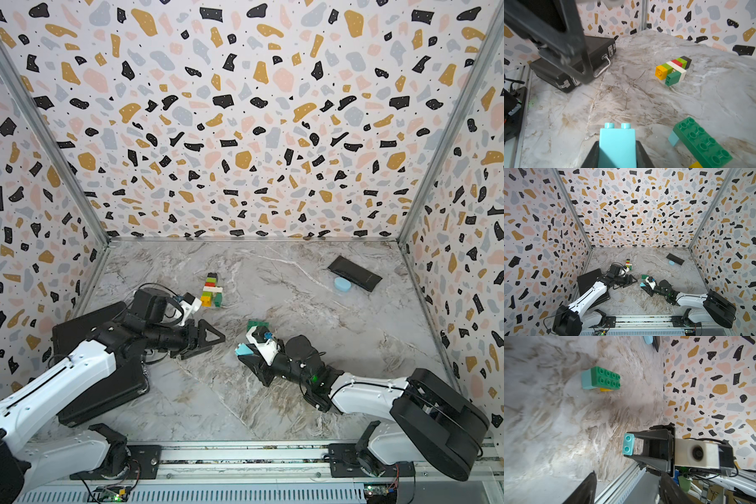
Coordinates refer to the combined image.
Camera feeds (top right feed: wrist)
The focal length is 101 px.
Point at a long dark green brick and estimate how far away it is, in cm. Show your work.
Position in the image: (701, 144)
Edges: (691, 152), (710, 136)
Size in pixels = √((710 - 691)² + (152 - 136)²) = 25 px
Actual size ≈ 3.5 cm
Distance from the camera = focal length × actual size / size in pixels = 101 × 3.5 / 25 = 14.1 cm
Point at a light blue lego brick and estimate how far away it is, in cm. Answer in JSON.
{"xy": [617, 139], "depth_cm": 8.8}
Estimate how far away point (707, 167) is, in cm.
13.3
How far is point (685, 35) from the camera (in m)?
0.535
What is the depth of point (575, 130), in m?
0.243
